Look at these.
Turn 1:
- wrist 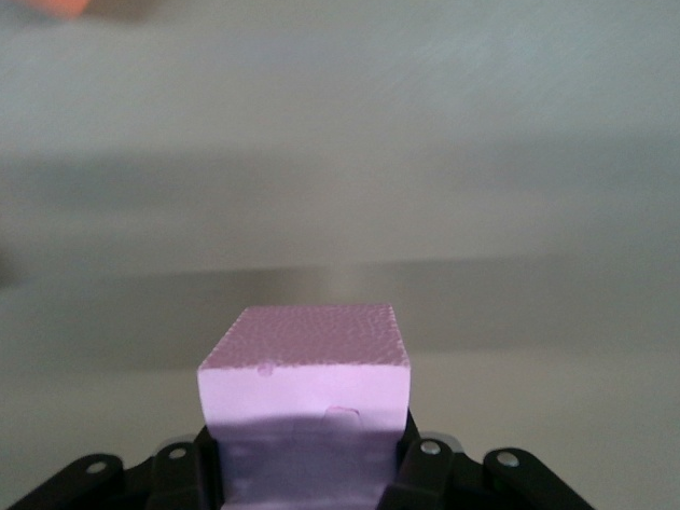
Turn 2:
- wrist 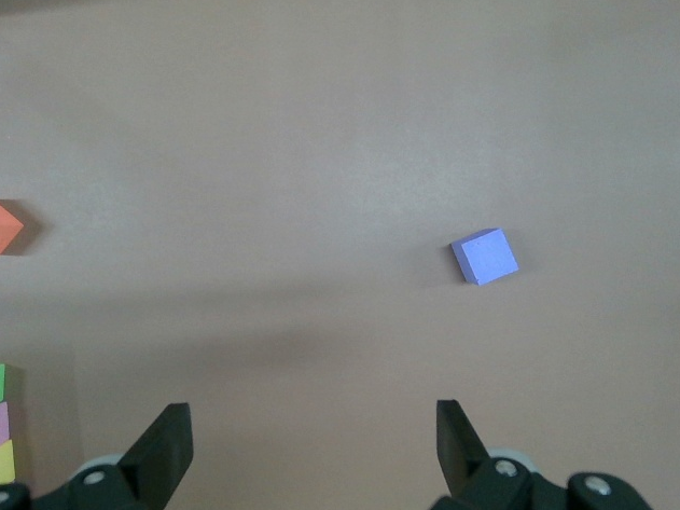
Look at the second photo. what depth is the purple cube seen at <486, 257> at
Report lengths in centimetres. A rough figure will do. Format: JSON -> {"value_cm": 56}
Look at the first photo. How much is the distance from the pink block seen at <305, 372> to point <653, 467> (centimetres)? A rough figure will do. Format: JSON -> {"value_cm": 36}
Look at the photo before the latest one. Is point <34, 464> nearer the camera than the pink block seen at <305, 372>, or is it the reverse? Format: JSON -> {"value": "pink block seen at <305, 372>"}
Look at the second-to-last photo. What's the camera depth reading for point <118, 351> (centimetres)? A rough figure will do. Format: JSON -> {"value_cm": 27}
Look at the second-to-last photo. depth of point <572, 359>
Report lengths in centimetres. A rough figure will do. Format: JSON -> {"value_cm": 29}
